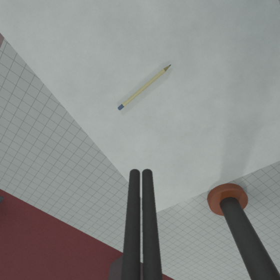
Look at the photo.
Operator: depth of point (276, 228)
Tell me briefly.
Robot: In this image, the depth of point (276, 228) is roughly 0.502 m.
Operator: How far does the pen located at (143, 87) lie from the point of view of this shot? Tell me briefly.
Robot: The pen located at (143, 87) has a depth from the camera of 0.337 m.
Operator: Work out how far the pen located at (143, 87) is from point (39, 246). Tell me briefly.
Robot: The direct distance between the pen located at (143, 87) and point (39, 246) works out to 2.033 m.
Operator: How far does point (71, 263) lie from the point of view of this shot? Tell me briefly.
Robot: In camera coordinates, point (71, 263) has a depth of 1.872 m.
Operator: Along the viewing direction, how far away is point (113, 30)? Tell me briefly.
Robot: From the viewpoint of this photo, point (113, 30) is 0.304 m away.
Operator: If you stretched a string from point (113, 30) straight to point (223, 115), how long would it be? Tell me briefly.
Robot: Point (113, 30) and point (223, 115) are 0.251 m apart.
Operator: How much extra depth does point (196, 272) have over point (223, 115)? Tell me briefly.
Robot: The depth gap between point (223, 115) and the farther point (196, 272) is 0.252 m.
